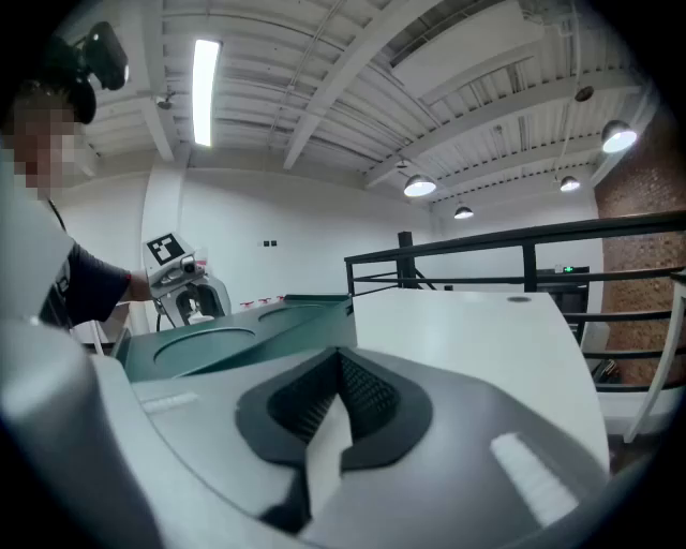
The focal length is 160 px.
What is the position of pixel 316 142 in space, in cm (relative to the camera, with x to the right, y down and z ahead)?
(-40.0, -191.0, 200.1)

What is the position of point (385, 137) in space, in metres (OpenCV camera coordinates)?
(0.629, -2.029, 2.007)

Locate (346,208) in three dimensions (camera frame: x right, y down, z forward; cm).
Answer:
(5.2, -114.2, 282.4)

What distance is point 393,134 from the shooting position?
1.93 metres

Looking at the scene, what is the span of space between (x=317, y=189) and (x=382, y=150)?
1274 millimetres

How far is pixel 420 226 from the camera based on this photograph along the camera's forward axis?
4165mm

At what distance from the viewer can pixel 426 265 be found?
359.1cm

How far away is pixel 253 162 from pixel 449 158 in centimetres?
340.1

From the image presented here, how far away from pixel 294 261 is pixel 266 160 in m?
1.66

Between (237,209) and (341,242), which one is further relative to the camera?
(341,242)

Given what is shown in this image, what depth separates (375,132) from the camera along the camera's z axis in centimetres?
189.7

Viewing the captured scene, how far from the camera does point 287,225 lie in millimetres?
2262

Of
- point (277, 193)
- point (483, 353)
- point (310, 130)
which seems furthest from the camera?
point (277, 193)

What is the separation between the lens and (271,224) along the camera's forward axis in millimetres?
2141

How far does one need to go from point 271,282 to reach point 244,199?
4.033ft

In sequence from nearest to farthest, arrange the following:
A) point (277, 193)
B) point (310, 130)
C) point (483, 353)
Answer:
point (483, 353)
point (310, 130)
point (277, 193)

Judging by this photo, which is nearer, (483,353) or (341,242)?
(483,353)

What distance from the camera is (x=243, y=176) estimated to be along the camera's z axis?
6.353 feet

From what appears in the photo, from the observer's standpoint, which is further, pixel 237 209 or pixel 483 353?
pixel 237 209

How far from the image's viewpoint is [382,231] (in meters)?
3.25

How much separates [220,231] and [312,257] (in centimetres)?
134.7

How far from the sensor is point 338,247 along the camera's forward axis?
2.68m

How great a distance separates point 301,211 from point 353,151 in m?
1.34
